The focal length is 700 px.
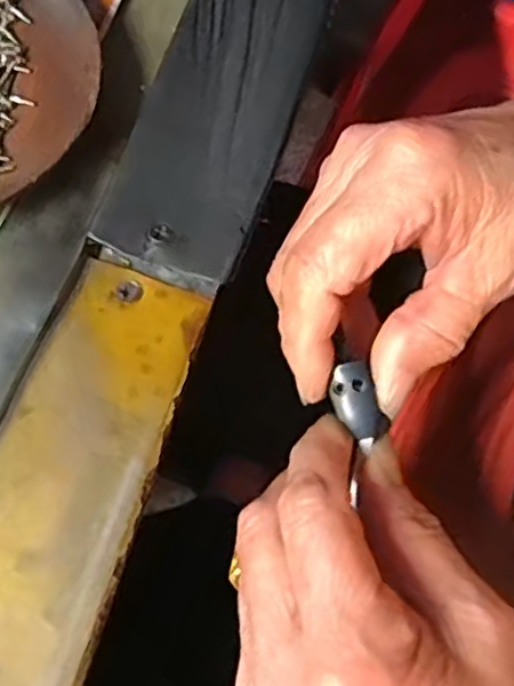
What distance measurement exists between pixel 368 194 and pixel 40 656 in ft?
0.52

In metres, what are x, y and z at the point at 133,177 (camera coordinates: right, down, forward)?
(-0.043, -0.057, 0.231)

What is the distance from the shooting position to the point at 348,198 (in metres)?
0.20

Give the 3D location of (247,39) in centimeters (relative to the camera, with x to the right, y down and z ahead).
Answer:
(-0.4, -11.4, 25.5)

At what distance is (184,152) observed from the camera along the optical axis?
0.779 ft

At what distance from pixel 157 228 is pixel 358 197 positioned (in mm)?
68

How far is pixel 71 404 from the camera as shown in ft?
0.72

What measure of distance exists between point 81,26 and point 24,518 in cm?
16.6

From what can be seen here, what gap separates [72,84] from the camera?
22.9cm

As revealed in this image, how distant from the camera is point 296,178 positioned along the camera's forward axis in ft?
3.14

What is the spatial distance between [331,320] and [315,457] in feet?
0.13

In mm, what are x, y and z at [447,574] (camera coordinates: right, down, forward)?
(49, 60, 206)

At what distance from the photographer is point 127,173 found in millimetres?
231

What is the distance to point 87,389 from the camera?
8.69 inches

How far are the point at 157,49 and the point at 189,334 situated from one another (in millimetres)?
112

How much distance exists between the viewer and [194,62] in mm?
247

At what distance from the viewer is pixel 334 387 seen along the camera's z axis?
22.4cm

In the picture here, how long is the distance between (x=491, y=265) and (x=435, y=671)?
10.7 cm
